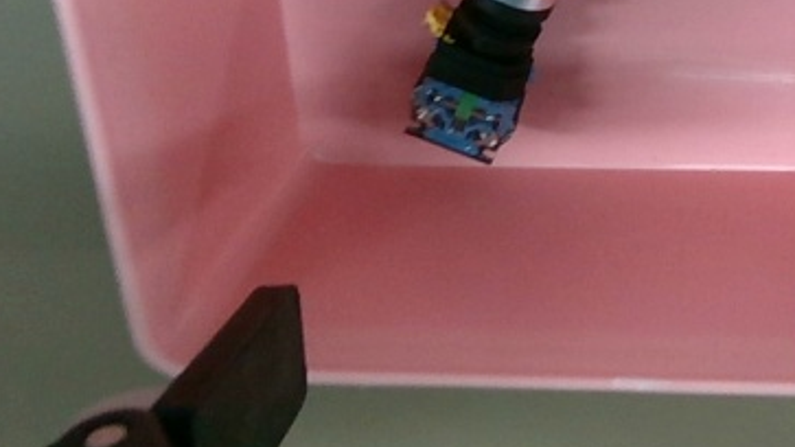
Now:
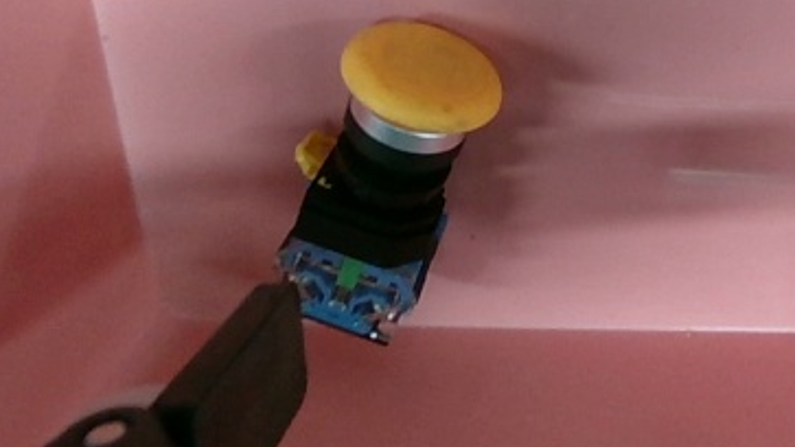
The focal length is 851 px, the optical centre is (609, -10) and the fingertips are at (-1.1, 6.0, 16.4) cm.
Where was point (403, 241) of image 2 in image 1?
[507, 81]
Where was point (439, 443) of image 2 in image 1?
[531, 236]
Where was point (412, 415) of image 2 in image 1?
[509, 218]
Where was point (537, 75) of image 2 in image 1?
out of view
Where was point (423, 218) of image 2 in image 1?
[522, 64]
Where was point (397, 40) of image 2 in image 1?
out of view
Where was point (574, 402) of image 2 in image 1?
[630, 213]
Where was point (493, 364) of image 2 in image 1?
[566, 189]
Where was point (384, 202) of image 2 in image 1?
[494, 50]
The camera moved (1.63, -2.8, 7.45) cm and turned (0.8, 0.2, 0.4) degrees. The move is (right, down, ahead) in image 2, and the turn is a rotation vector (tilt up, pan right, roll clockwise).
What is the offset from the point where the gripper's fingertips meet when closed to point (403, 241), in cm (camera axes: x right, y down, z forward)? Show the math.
Same point in image 1: (507, 81)
Lens distortion: small
With the camera's turn undone = (507, 81) rotated by (-0.8, -0.2, -0.4) degrees = (505, 94)
Shift in y = 94 - 241 = -147 px
Pixels from centre = 94 - (-10) = 104 px
Depth = (focal length * move down - pixels from centre * move ahead) / shift = (851 * (-2.8) - 104 * 7.45) / (-147) = (-2382.8 - 774.8) / (-147) = -3157.6 / (-147) = 21.5 cm
Right of the camera = (x - centre x) * depth / focal length = (403 - 609) * 21.5 / 851 = -5.2 cm
Down from the camera = (y - centre y) * depth / focal length = (241 - (-10)) * 21.5 / 851 = 6.3 cm
From the fingertips = (right, down, depth) - fingertips = (-5.2, 6.3, 21.5) - (-1.1, 6.0, 16.4) = (-4.1, 0.3, 5.1) cm
Would closing now pinch that exact spot? no
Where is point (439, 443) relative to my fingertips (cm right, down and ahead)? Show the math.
Same point in image 1: (531, 236)
Lens distortion: small
With the camera's turn undone = (531, 236) rotated by (-0.8, -0.2, -0.4) degrees = (529, 250)
Shift in y = 250 - 443 = -193 px
Pixels from centre = 250 - (-10) = 260 px
Depth = (focal length * move down - pixels from centre * move ahead) / shift = (851 * (-2.8) - 260 * 7.45) / (-193) = (-2382.8 - 1937) / (-193) = -4319.8 / (-193) = 22.4 cm
Right of the camera ≈ -4.5 cm
Down from the camera ≈ 12.1 cm
From the fingertips = (right, down, depth) - fingertips = (-4.5, 12.1, 22.4) - (-1.1, 6.0, 16.4) = (-3.4, 6.1, 6.0) cm
Would closing now pinch that exact spot? no
